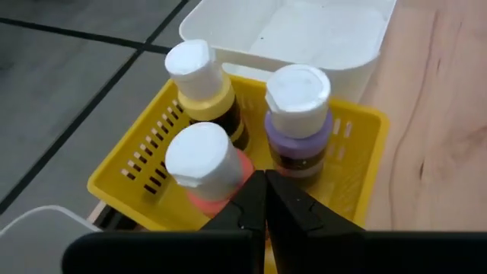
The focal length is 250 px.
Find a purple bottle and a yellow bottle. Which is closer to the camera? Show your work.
Purple bottle: pixel (298, 125), depth: about 10.4 cm
Yellow bottle: pixel (207, 98), depth: about 13.8 cm
Depths: 10.4 < 13.8
Closer: purple bottle
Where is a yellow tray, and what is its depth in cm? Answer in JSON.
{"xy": [131, 182], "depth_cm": 17.4}
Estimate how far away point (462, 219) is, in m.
0.152
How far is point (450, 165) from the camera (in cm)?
17.0
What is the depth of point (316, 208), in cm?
7.0
